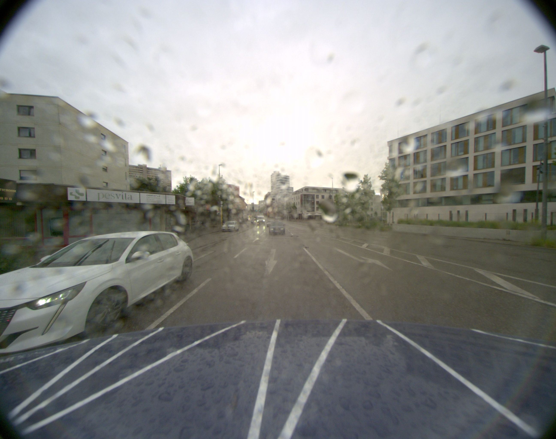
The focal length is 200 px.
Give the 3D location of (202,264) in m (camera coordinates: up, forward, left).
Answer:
(-1.75, 8.03, 3.17)

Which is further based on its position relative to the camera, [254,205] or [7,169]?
[254,205]

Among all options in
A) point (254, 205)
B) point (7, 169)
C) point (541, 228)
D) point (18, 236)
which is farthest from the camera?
point (254, 205)

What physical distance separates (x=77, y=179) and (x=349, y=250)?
124 ft

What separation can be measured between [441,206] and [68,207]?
54483mm

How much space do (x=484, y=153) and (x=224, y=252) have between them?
47.9 m

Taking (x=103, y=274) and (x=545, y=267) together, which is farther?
(x=545, y=267)

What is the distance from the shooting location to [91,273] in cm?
318

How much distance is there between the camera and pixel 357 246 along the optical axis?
1141 centimetres

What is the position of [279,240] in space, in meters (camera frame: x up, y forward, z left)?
(-1.52, 15.72, 0.00)

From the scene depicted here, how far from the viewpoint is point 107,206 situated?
578 inches

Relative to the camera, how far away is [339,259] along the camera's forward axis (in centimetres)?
807

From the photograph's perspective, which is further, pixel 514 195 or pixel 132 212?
pixel 514 195

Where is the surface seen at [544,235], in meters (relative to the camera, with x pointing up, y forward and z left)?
(-0.72, 9.97, -13.57)

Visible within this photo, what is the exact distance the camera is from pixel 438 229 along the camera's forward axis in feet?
49.5

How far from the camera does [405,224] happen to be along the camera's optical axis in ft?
62.1

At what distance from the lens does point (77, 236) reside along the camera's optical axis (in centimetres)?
1358

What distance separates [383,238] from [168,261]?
15.0 m

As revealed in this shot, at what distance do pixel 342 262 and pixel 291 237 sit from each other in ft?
33.1

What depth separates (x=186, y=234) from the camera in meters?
21.4

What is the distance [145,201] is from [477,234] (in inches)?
939

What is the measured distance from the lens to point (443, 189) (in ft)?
131

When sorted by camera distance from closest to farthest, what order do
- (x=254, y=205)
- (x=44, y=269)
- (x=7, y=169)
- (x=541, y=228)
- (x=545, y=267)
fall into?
(x=44, y=269), (x=545, y=267), (x=541, y=228), (x=7, y=169), (x=254, y=205)
